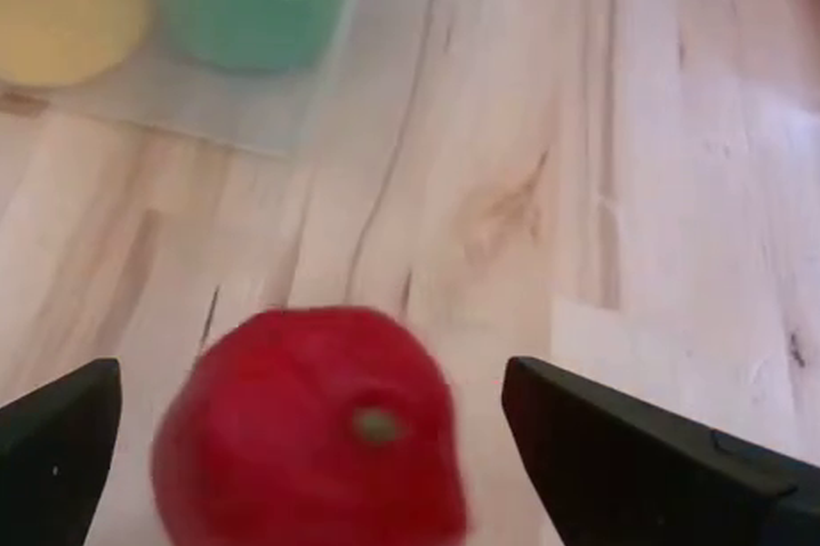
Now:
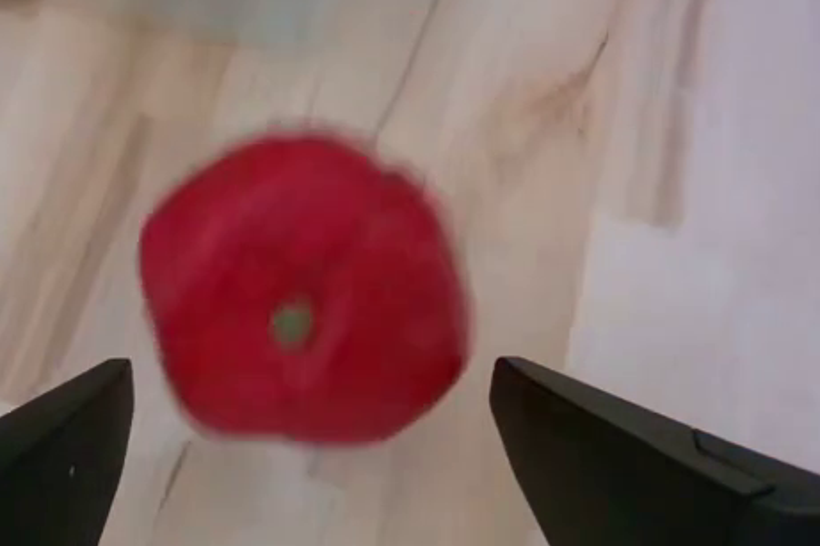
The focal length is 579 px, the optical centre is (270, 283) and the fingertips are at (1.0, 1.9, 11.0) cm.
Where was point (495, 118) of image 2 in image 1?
[464, 218]
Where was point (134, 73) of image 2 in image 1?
[141, 171]
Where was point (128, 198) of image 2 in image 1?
[141, 285]
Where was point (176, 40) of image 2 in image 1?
[181, 141]
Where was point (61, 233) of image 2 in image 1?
[73, 319]
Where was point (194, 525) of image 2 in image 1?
out of view
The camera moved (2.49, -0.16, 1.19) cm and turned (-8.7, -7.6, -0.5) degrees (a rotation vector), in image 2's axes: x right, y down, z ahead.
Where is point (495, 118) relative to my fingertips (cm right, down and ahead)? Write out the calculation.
Same point in image 1: (464, 218)
Lens distortion: small
Corrected for the turn = (464, 218) rotated by (8.7, 7.6, 0.5) degrees = (563, 122)
Parallax in x = 563 - 495 = 68 px
Pixels from centre = 563 - 270 = 293 px
Depth = (focal length · move right - pixels from centre · move ahead) / parallax = (579 · 2.49 - 293 · 1.19) / 68 = (1441.71 - 348.67) / 68 = 1093.04 / 68 = 16.1 cm
Right of the camera = (x - centre x) · depth / focal length = (495 - 270) · 16.1 / 579 = 6.3 cm
Down from the camera = (y - centre y) · depth / focal length = (118 - 283) · 16.1 / 579 = -4.6 cm
From the fingertips = (right, down, depth) - fingertips = (6.3, -4.6, 16.1) - (1.0, 1.9, 11.0) = (5.3, -6.5, 5.1) cm
Between the fingers? no
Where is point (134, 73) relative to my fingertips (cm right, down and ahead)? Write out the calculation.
Same point in image 1: (141, 171)
Lens distortion: small
Corrected for the turn = (141, 171) rotated by (8.7, 7.6, 0.5) degrees = (218, 79)
Parallax in x = 218 - 134 = 84 px
Pixels from centre = 218 - 270 = -52 px
Depth = (focal length · move right - pixels from centre · move ahead) / parallax = (579 · 2.49 - (-52) · 1.19) / 84 = (1441.71 - (-61.88)) / 84 = 1503.59 / 84 = 17.9 cm
Right of the camera = (x - centre x) · depth / focal length = (134 - 270) · 17.9 / 579 = -4.2 cm
Down from the camera = (y - centre y) · depth / focal length = (73 - 283) · 17.9 / 579 = -6.5 cm
From the fingertips = (right, down, depth) - fingertips = (-4.2, -6.5, 17.9) - (1.0, 1.9, 11.0) = (-5.2, -8.4, 6.9) cm
Between the fingers? no
